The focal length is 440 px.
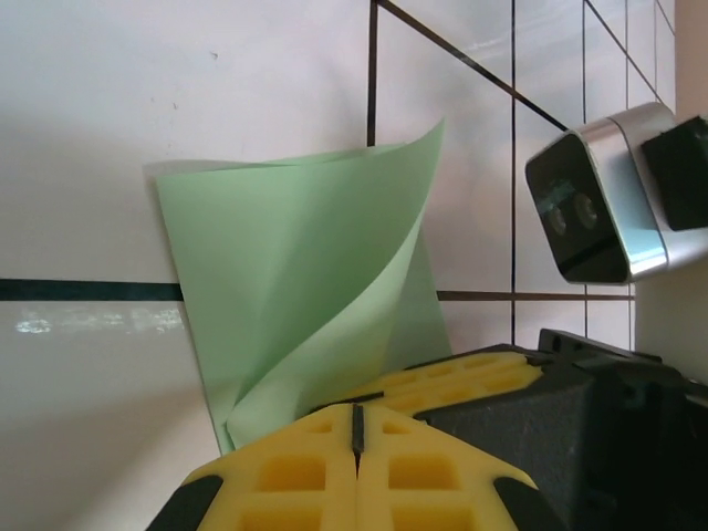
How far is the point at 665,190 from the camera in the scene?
0.100 m

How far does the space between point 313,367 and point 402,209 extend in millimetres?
61

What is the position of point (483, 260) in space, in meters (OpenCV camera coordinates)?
(0.058, -0.003, 0.191)

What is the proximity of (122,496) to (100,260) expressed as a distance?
0.049 m

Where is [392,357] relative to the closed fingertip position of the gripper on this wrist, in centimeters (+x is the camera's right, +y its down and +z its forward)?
(1.2, -0.4, 5.5)

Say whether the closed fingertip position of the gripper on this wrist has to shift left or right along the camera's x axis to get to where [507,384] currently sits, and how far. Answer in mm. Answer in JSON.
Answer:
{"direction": "right", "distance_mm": 35}

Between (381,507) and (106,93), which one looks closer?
(381,507)

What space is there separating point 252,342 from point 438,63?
13.0 cm

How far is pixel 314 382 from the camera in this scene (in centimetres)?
12.1

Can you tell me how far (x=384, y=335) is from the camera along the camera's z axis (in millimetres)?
138

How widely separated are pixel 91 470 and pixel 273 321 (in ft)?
0.166

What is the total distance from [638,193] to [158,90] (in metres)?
0.113

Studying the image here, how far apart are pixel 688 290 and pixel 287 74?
4.72 inches

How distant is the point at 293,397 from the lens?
11.8 centimetres

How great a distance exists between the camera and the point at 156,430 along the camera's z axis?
9.5 centimetres

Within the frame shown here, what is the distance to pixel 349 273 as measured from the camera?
0.440ft

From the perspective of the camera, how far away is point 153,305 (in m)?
0.095

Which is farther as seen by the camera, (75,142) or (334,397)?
(334,397)

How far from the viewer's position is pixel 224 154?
4.22 inches

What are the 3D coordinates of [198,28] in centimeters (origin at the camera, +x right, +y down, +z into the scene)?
(-3.6, -5.7, 10.3)

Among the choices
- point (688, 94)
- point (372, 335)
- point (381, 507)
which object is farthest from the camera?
point (688, 94)

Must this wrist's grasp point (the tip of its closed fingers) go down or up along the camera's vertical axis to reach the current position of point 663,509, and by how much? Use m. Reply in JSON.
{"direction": "down", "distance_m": 0.018}

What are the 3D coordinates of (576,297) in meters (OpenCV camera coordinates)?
(0.138, 0.018, 0.268)

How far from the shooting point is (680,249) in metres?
0.101

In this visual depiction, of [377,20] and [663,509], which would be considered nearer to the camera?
[663,509]

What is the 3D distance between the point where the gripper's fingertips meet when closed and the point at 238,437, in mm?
34

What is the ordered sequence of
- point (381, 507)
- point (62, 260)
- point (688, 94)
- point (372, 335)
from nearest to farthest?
point (381, 507) < point (62, 260) < point (372, 335) < point (688, 94)
